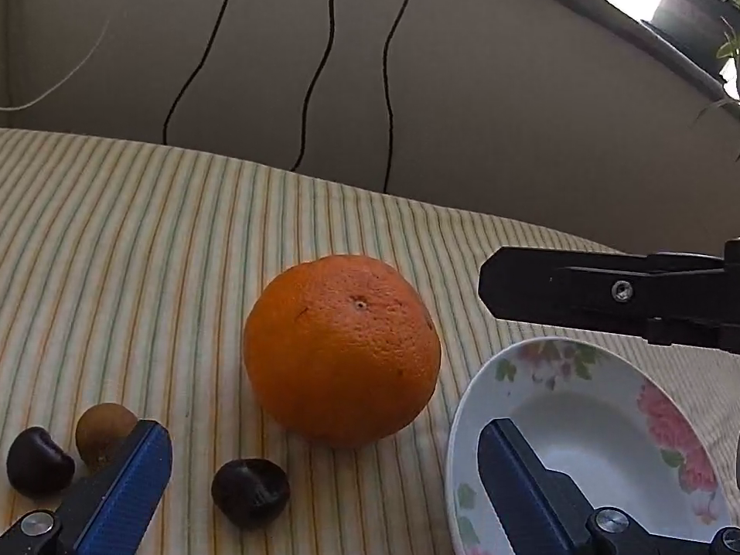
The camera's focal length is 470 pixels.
Someone facing the camera is told to glance toward the dark glossy chestnut-like fruit near x=247, y=487. With 12 o'clock straight ahead, should they glance nearer 9 o'clock or 3 o'clock?
3 o'clock
If you need the shorter item, which of the dark glossy chestnut-like fruit near x=247, y=487 or the smooth big orange near x=342, y=351 should you not choose?
the smooth big orange
Suppose the dark glossy chestnut-like fruit near x=247, y=487 moved straight down the image without any sideways drift. Would it end up in the left half of the frame?
yes
